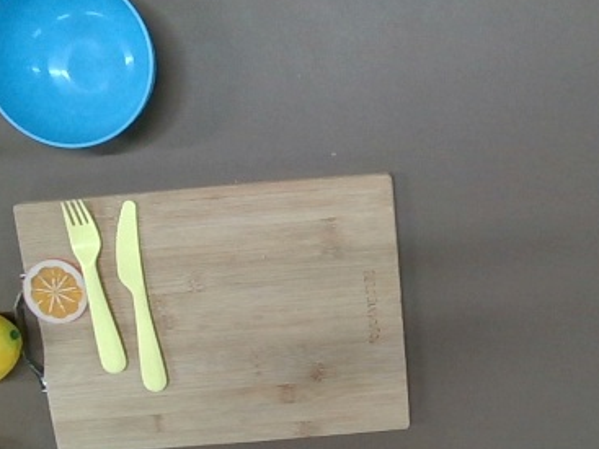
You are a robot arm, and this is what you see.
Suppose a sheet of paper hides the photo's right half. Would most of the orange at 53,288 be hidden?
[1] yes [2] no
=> 2
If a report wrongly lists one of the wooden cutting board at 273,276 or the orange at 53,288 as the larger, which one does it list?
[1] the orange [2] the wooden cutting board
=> 1
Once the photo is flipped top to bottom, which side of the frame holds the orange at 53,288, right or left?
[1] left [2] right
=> 1
